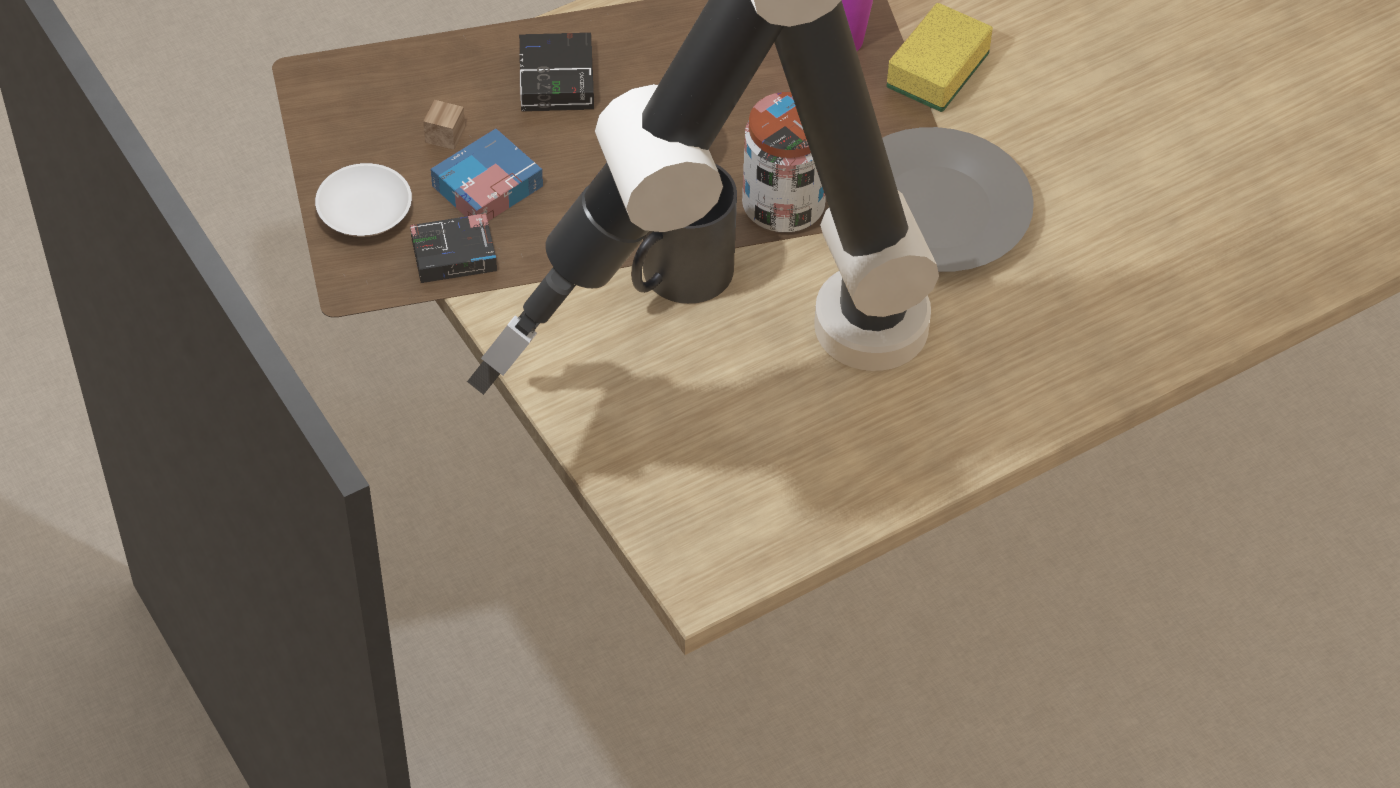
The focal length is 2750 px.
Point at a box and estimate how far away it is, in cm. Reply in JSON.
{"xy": [556, 72], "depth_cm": 276.9}
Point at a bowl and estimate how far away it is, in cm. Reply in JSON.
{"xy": [363, 199], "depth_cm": 269.2}
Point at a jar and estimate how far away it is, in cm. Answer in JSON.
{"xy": [779, 168], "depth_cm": 260.1}
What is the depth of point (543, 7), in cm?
379.0
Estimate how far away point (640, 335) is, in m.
2.602
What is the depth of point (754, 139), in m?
2.599
